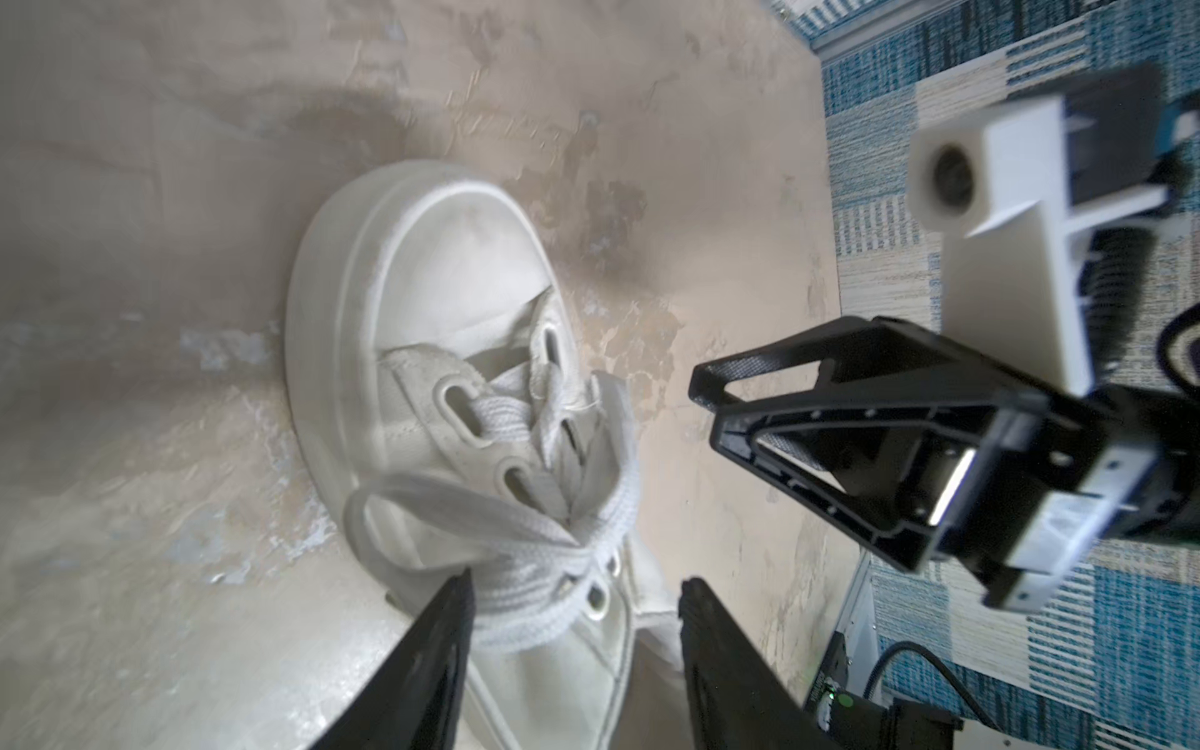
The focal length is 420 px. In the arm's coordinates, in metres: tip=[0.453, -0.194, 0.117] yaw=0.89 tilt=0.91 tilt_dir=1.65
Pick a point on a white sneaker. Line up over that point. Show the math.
White sneaker: at (447, 272)
Going straight down, the gripper lands at: (512, 577)
Offset right in the image ≈ -0.011 m
Offset up in the image ≈ 0.079 m
Image right, in the arm's axes = (cos(yaw), sin(yaw)) = (cos(0.89), sin(0.89)) = (0.629, 0.777)
Image up, in the arm's axes = (-sin(yaw), cos(yaw)) = (-0.777, 0.629)
Move = offset right * image right + offset up * image up = -0.011 * (0.629, 0.777) + 0.079 * (-0.777, 0.629) = (-0.068, 0.041) m
New position = tip + move = (0.453, -0.194) + (-0.068, 0.041) = (0.385, -0.153) m
Distance to move = sqrt((-0.068)^2 + 0.041^2) = 0.079 m
Lined up before the move (within 0.02 m)? 0.079 >= 0.02, so no
